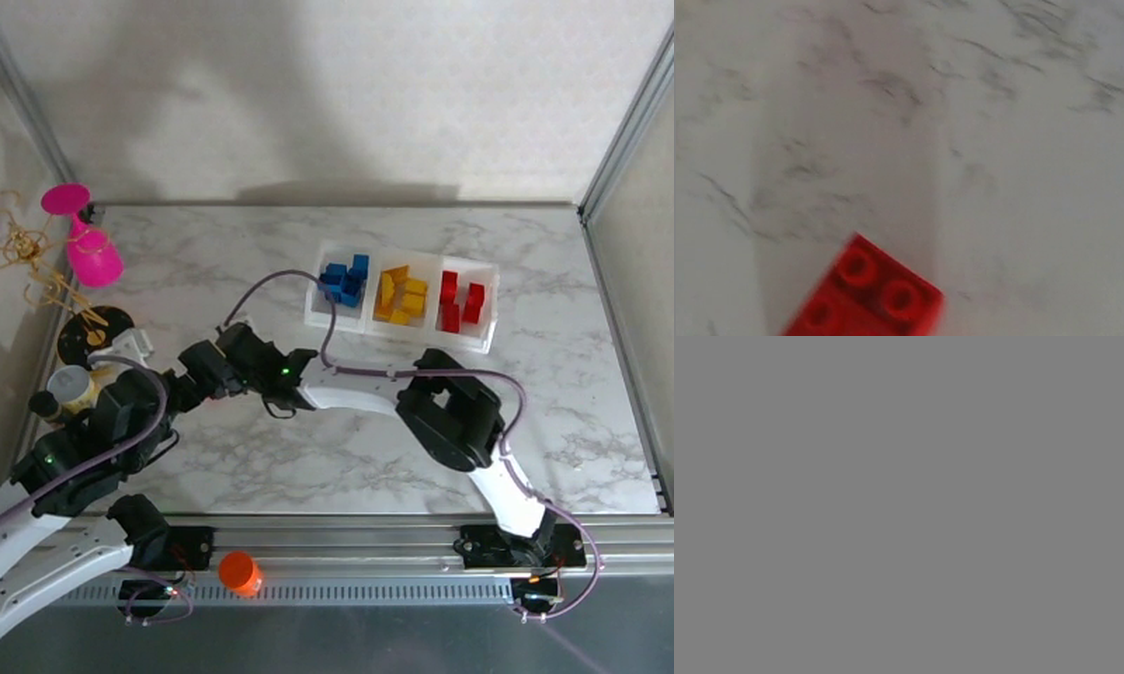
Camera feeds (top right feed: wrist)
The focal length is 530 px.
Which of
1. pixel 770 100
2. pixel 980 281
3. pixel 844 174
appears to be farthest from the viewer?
pixel 770 100

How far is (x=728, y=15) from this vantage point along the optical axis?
225 millimetres

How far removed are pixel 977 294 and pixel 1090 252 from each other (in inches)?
1.38

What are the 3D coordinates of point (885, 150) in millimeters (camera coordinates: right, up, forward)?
(-5, 6, 181)

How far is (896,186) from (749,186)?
55mm

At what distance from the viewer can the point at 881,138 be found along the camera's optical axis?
0.602 feet

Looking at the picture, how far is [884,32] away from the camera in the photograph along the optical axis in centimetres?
20.1

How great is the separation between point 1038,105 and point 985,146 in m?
0.022

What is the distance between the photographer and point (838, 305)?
0.143 metres

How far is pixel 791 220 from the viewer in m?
0.181

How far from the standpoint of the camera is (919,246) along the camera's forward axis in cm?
16.5

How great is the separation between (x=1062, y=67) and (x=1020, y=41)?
1.8 cm

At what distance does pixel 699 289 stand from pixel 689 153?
0.053 metres

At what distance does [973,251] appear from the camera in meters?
0.160

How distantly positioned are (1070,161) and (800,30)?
116mm

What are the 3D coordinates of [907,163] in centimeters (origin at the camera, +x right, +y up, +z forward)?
(0.3, 0.1, 17.7)

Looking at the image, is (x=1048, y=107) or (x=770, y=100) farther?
(x=770, y=100)

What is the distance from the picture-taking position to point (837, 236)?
0.571 feet

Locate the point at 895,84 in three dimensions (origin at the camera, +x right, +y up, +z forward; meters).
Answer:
(-0.001, 0.029, 0.190)

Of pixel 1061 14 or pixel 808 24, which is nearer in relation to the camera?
pixel 1061 14

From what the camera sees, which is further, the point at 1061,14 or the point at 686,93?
the point at 686,93

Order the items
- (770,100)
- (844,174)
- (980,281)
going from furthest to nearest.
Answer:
1. (770,100)
2. (844,174)
3. (980,281)

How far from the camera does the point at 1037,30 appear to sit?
0.601 ft
